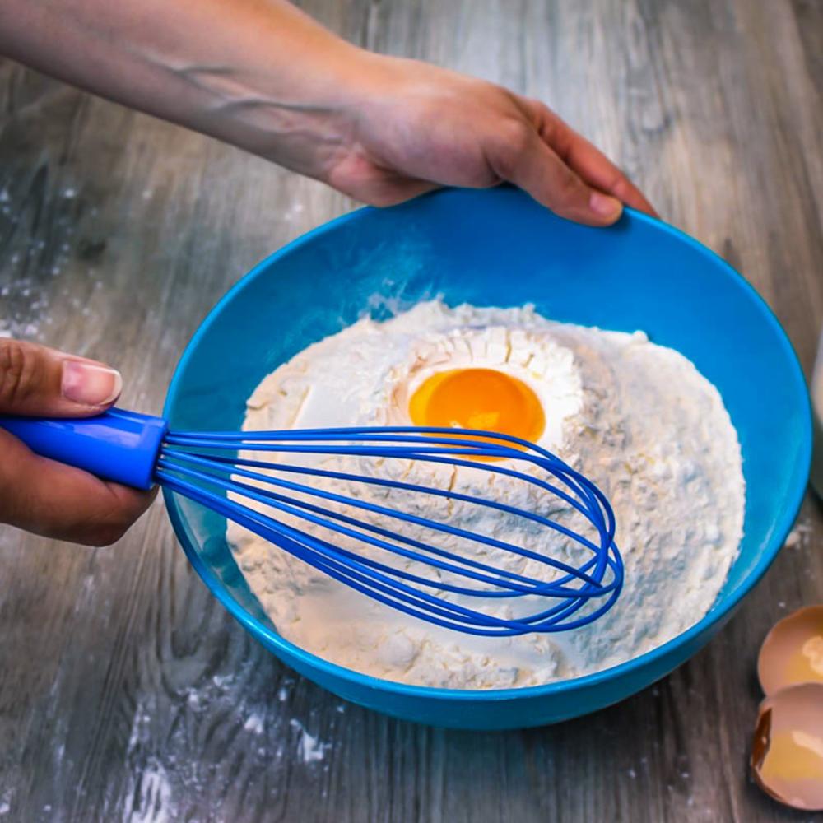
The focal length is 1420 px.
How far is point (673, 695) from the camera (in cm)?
49.5
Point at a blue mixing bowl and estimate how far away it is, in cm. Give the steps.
Pixel: (505, 276)
Endpoints: (174, 375), (806, 400)
Size in pixels = √((806 - 174)² + (400 - 375)²) = 632 px
Physical size ≈ 23.9 cm
Distance = focal length · physical size / size in pixels = 1420 · 23.9 / 632 = 53.7 cm
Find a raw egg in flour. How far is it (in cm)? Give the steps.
Pixel: (478, 402)
Endpoints: (412, 394), (542, 412)
Size in pixels = √((542 - 412)² + (412 - 394)²) = 131 px
Physical size ≈ 4.6 cm
Distance = focal length · physical size / size in pixels = 1420 · 4.6 / 131 = 49.9 cm
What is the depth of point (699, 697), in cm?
49.4
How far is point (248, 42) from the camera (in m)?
0.529
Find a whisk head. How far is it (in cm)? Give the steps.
Pixel: (402, 525)
Endpoints: (161, 453), (622, 571)
Size in pixels = √((622 - 161)² + (571 - 453)²) = 476 px
Physical size ≈ 15.7 cm
Distance = focal length · physical size / size in pixels = 1420 · 15.7 / 476 = 46.8 cm
